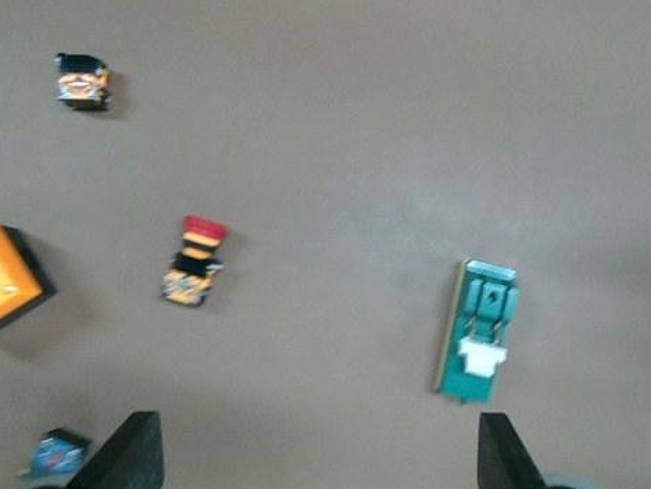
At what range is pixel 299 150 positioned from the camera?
505mm

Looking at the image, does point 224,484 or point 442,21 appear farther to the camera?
point 442,21

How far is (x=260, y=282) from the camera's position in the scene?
49.5 cm

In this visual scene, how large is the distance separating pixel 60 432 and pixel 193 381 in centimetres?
11.8

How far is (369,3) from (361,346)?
12.86 inches

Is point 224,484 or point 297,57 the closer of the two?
point 224,484

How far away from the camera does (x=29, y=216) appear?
504 mm

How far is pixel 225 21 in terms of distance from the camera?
517 mm

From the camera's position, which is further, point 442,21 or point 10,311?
point 442,21

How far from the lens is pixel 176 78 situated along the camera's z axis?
20.20 inches

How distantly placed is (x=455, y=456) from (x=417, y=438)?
39 millimetres

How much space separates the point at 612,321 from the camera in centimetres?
48.5

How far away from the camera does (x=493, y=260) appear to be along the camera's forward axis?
49.2 centimetres

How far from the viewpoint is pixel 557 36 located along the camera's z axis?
51.1 cm

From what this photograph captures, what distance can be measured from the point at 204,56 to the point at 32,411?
0.356 m

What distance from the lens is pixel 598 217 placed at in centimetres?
49.4

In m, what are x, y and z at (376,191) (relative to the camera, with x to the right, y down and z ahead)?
(0.048, -0.050, 0.500)

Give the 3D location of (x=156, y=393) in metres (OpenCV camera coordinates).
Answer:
(-0.150, 0.133, 0.488)

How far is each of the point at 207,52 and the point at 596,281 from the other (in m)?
0.426

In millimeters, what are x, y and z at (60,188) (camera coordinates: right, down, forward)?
(-240, -51, 506)

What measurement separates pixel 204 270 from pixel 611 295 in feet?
1.226
